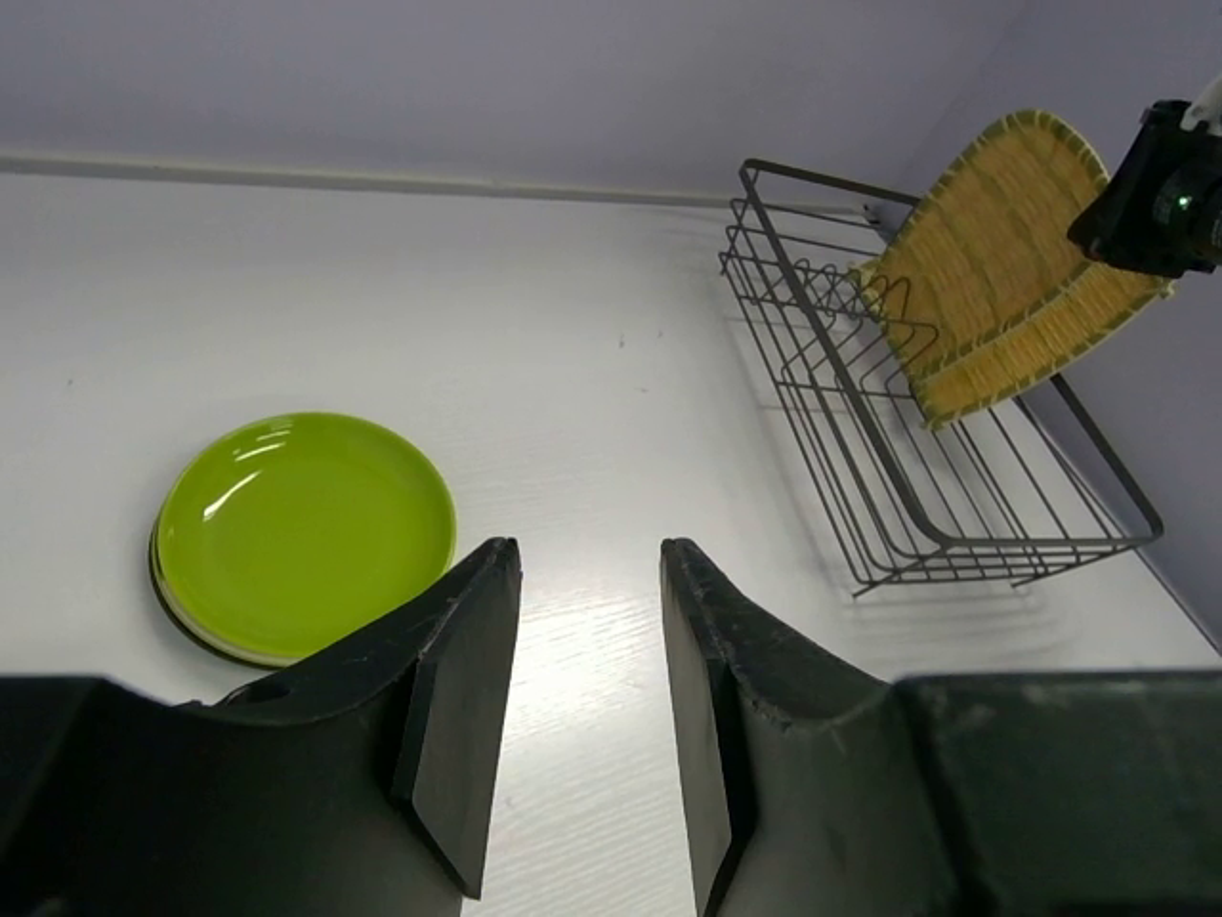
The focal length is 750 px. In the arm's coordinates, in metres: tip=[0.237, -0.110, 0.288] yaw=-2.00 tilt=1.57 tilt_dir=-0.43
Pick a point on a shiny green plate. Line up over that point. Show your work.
Shiny green plate: at (308, 526)
Going straight down, the gripper lands at: (407, 848)
Error right in the image ≈ -0.083 m
Error up in the image ≈ 0.158 m
Image right, in the arm's axes = (cos(yaw), sin(yaw)) = (cos(-2.00), sin(-2.00)) = (-0.416, -0.909)
Image up, in the arm's axes = (-sin(yaw), cos(yaw)) = (0.909, -0.416)
Move = error right × image right + error up × image up = -0.083 × (-0.416, -0.909) + 0.158 × (0.909, -0.416) = (0.178, 0.010) m
Goal = tip + move = (0.237, -0.110) + (0.178, 0.010) = (0.415, -0.100) m
Distance to move = √(0.178² + 0.010²) = 0.178 m
Lined up before the move (within 0.02 m)? 0.178 ≥ 0.02, so no
